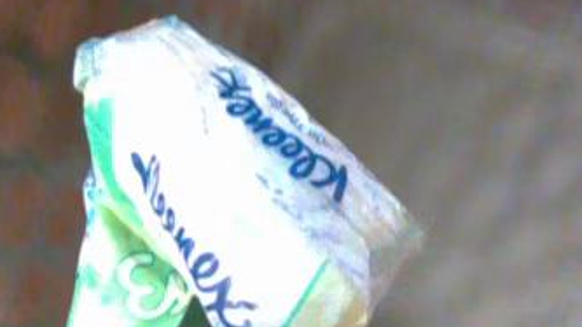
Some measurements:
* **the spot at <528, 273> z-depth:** 26.7 cm
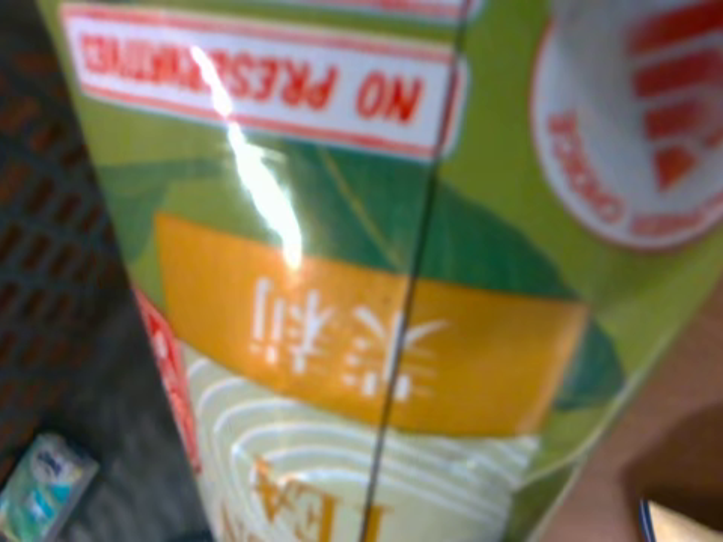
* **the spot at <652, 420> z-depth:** 40.0 cm
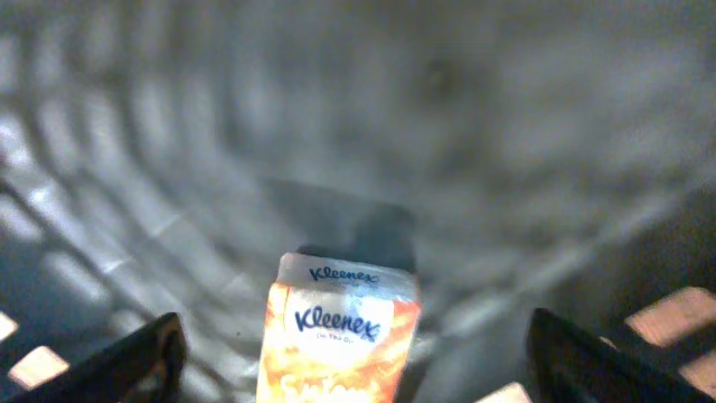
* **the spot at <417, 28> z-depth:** 12.0 cm
